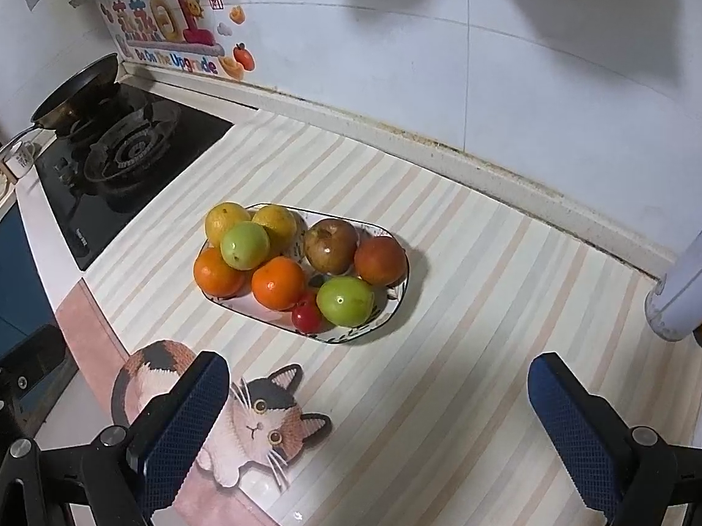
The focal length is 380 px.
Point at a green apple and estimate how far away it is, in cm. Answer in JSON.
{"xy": [343, 298], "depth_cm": 37.4}
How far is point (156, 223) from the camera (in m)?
0.545
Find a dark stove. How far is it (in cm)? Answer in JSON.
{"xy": [115, 158], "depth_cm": 63.7}
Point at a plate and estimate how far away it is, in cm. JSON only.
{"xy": [387, 298], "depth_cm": 41.0}
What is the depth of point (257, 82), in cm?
64.4
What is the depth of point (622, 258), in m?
0.414
